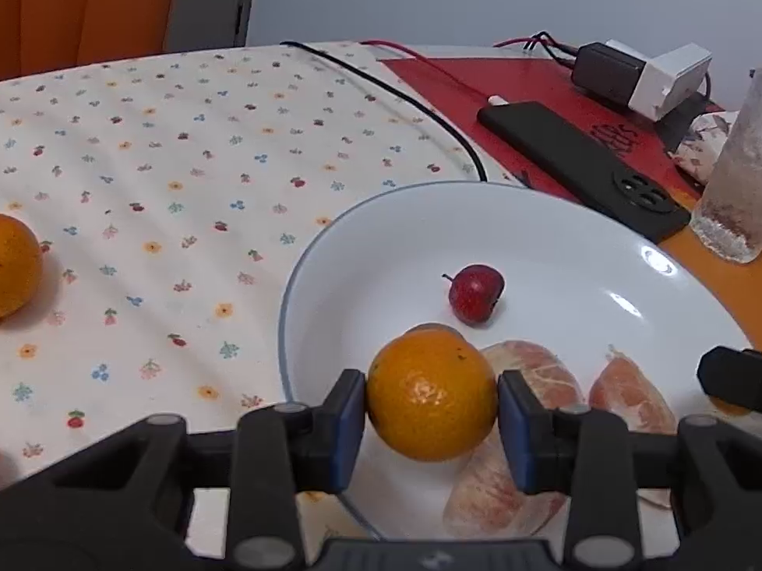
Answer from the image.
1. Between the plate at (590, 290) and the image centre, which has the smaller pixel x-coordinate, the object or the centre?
the centre
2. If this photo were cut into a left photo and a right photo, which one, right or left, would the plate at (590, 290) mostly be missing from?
left
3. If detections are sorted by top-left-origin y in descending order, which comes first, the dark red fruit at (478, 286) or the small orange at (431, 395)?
the small orange
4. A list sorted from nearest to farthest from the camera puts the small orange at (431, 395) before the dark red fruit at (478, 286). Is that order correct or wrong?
correct
